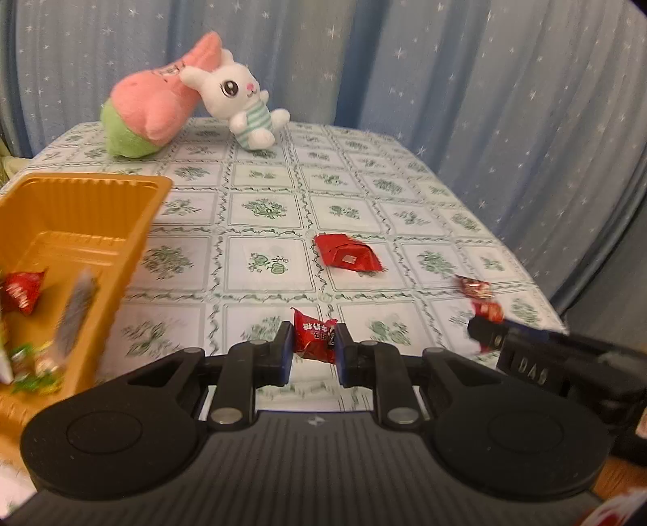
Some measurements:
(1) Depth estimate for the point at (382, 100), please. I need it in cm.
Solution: Roughly 67.6 centimetres from the viewpoint.
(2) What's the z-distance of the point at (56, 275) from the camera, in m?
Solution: I'd say 0.216 metres.
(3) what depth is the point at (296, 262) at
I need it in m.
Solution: Looks like 0.298 metres.
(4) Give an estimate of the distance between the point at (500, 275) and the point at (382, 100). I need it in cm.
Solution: That's roughly 53.8 centimetres.
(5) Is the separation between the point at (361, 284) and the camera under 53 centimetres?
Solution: Yes.
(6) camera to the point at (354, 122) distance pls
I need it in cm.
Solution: Depth: 73.0 centimetres.
